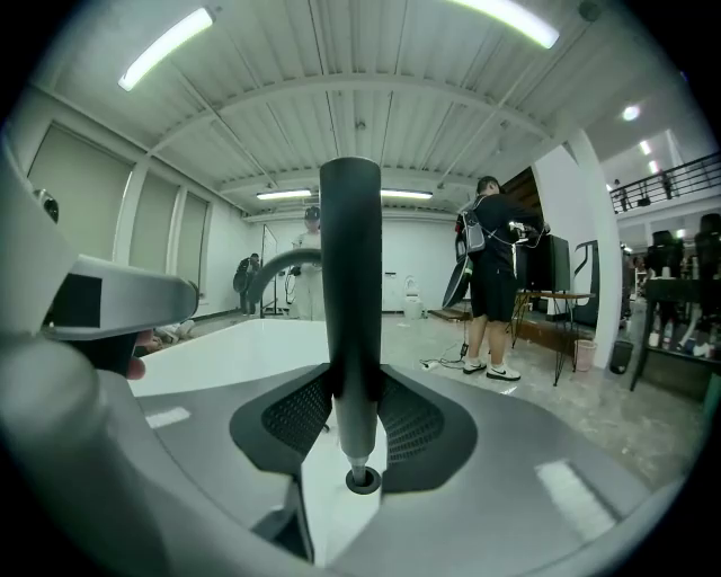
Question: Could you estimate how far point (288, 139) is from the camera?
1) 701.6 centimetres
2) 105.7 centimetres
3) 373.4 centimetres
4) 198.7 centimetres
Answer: 4)

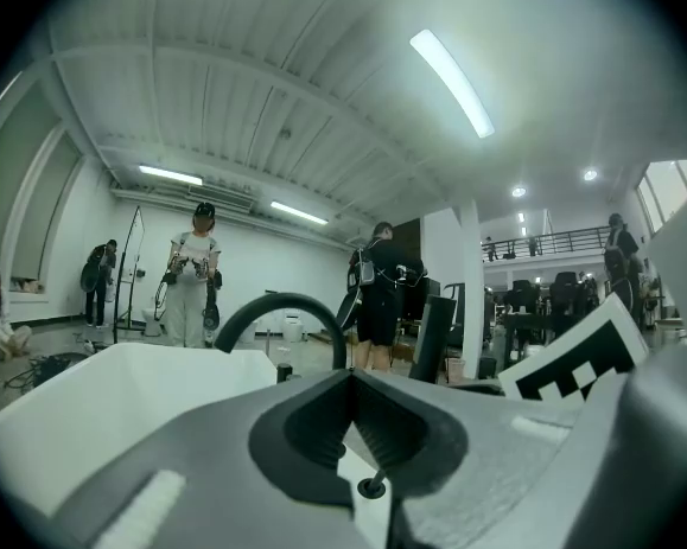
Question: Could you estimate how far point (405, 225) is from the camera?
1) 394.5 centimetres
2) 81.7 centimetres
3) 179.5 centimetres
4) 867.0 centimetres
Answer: 1)

